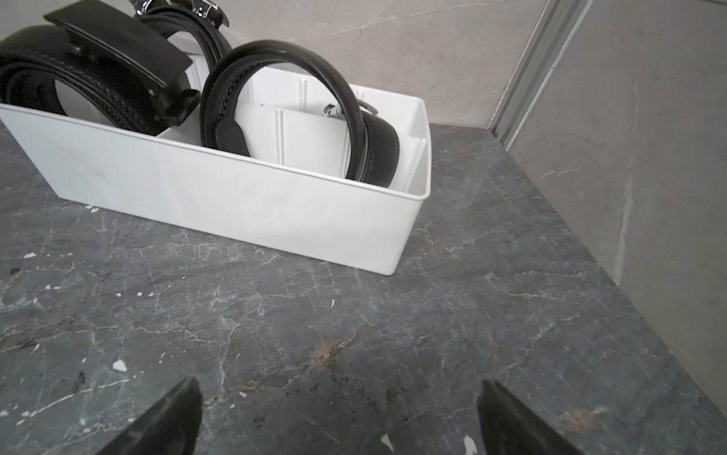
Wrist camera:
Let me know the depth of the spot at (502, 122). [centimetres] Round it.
~48 centimetres
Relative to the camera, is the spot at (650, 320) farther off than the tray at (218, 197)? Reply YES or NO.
YES
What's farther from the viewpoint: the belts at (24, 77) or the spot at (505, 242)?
The spot at (505, 242)
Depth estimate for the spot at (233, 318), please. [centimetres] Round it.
~18 centimetres
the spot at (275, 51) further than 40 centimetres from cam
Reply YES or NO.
NO
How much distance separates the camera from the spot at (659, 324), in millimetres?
~286 millimetres
